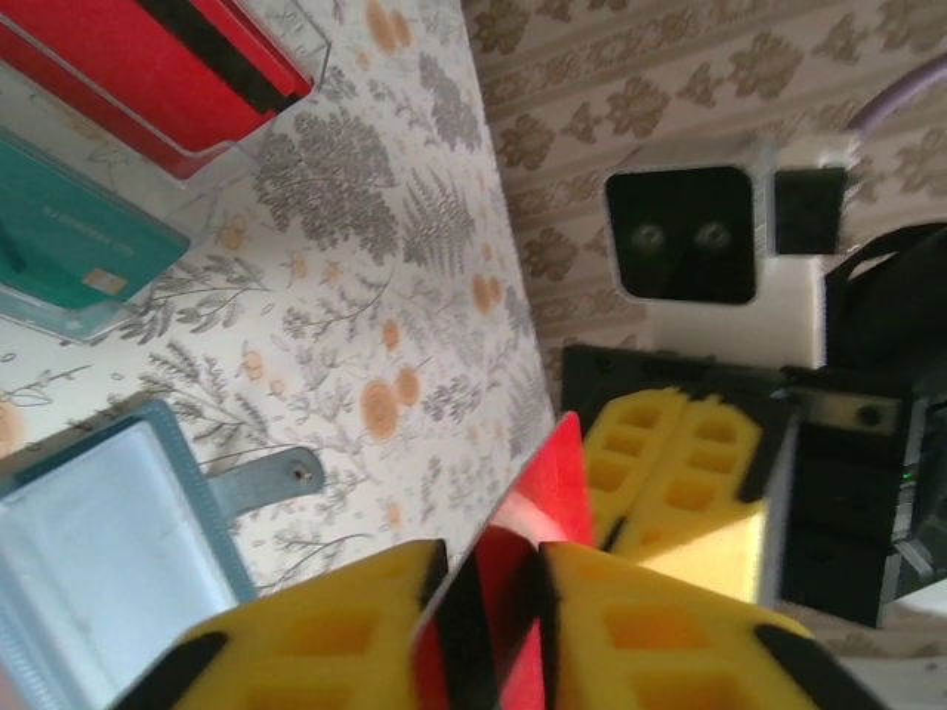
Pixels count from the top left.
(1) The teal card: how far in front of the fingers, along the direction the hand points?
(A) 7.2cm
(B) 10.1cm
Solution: B
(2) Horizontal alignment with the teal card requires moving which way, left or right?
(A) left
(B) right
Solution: A
